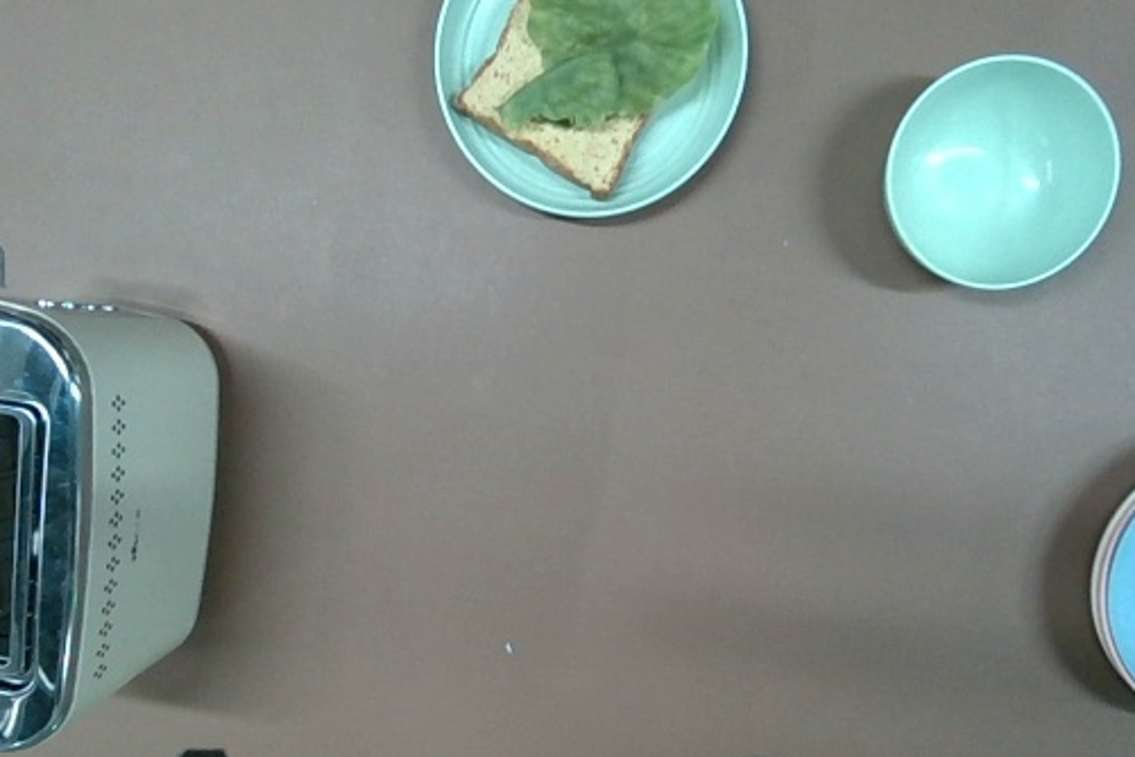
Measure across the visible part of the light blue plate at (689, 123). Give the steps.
Physical size: about 19.8 cm
Edge pixels: (436, 69), (746, 69)
Apparent size = 746 - 436 = 310 px
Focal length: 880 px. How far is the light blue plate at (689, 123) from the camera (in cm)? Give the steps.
Depth = focal length * physical size / apparent size = 880 * 19.8 / 310 = 56.2 cm
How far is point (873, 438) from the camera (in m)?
0.596
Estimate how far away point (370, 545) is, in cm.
63.4
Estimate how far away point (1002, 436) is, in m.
0.589
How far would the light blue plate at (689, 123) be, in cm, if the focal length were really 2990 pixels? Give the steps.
Depth = focal length * physical size / apparent size = 2990 * 19.8 / 310 = 191.0 cm
